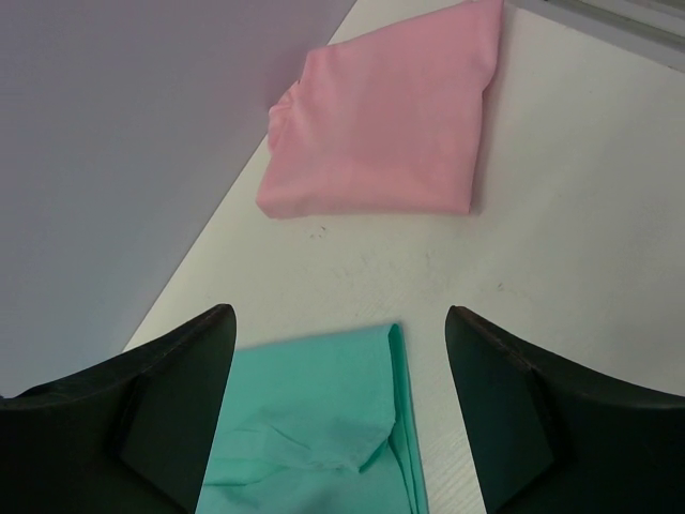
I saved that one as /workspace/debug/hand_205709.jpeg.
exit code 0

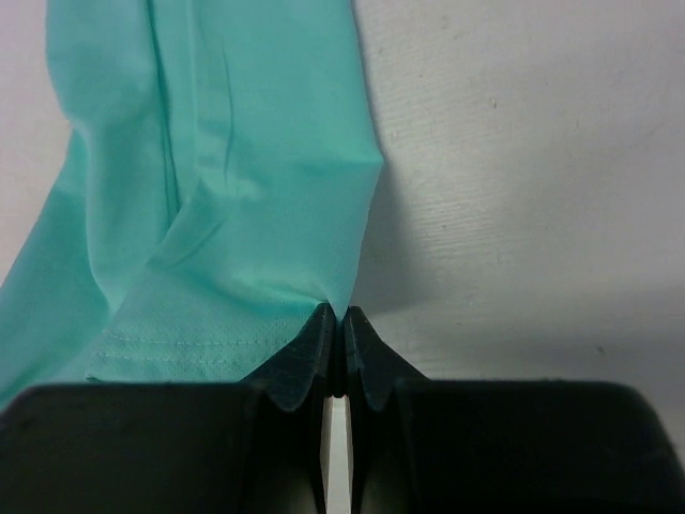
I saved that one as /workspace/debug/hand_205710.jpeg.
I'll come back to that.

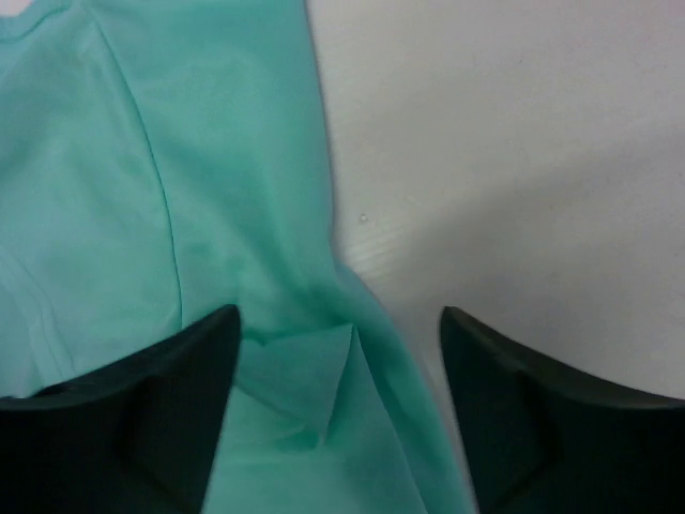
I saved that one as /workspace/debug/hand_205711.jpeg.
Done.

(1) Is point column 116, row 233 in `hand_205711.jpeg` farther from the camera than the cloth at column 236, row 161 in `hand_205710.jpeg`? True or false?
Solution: false
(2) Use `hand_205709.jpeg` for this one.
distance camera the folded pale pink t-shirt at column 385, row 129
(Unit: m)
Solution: 0.356 m
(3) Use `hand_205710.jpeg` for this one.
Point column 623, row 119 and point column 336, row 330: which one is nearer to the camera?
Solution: point column 336, row 330
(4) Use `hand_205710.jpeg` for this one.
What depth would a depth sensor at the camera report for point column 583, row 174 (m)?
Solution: 0.197 m
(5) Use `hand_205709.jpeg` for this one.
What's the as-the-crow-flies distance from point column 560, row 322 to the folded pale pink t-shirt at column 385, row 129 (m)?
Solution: 0.202 m
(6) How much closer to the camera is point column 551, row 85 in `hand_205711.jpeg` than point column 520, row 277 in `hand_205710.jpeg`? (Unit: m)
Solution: 0.028 m
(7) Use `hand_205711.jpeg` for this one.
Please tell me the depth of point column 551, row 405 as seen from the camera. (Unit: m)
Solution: 0.067 m
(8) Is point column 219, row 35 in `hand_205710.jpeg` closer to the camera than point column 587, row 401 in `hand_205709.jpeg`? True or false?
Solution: false
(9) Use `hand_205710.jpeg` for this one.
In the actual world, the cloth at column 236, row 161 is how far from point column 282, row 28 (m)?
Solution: 0.084 m
